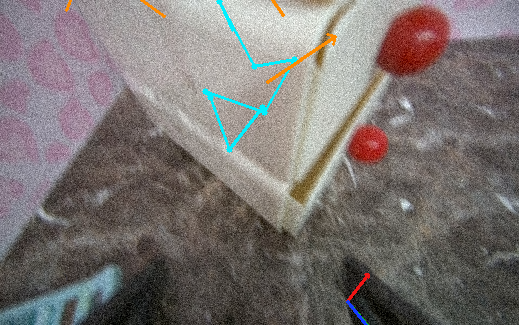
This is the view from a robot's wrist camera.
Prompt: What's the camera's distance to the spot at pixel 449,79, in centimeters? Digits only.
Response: 26

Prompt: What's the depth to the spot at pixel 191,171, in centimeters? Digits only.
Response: 20

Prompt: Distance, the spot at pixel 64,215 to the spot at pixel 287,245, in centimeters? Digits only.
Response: 22

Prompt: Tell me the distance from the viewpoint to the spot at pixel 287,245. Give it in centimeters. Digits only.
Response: 15

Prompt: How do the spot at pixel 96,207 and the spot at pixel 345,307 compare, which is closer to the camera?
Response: spot at pixel 345,307

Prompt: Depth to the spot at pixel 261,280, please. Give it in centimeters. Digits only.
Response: 14

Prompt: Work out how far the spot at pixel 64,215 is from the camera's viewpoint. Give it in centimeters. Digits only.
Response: 18

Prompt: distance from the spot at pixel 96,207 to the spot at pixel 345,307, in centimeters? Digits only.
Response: 24

